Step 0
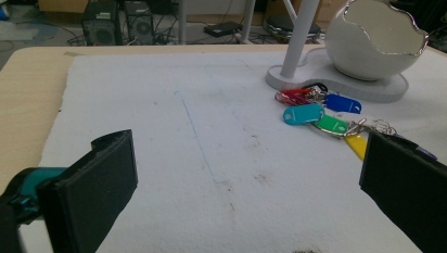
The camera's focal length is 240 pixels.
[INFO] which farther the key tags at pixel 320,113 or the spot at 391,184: the key tags at pixel 320,113
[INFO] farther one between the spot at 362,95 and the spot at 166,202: the spot at 362,95
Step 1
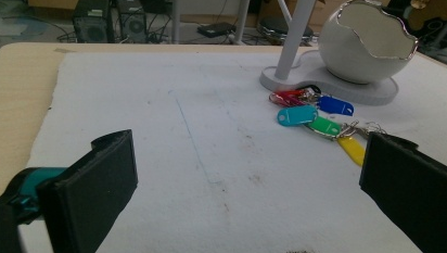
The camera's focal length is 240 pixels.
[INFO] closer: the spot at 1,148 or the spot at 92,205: the spot at 92,205
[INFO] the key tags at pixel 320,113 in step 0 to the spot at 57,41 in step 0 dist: 215.3 cm
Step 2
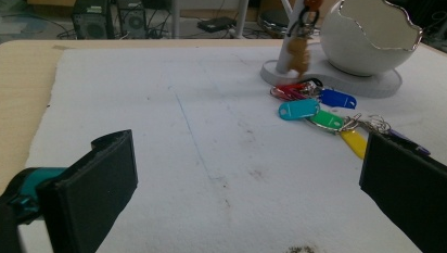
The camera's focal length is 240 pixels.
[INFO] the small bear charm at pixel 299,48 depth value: 29.4 cm
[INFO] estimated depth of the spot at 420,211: 6.6 cm
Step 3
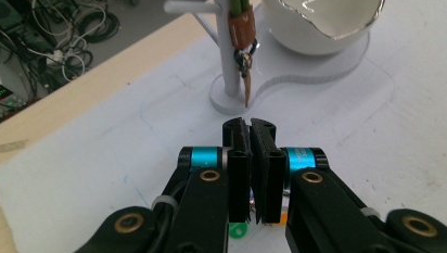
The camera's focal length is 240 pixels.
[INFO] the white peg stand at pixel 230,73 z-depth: 25.0 cm
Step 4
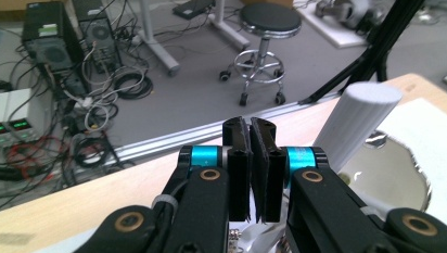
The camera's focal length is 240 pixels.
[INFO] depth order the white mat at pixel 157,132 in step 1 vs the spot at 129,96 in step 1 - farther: the spot at 129,96 in step 1
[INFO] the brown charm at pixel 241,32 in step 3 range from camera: 18.8 cm
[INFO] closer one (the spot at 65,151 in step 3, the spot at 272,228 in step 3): the spot at 272,228 in step 3
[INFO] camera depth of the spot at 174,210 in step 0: 18.1 cm
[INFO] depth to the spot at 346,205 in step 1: 20.7 cm
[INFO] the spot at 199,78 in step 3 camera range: 32.3 cm
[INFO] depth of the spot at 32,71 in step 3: 117.7 cm
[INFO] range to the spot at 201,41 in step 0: 210.9 cm
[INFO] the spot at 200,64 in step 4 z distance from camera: 161.0 cm
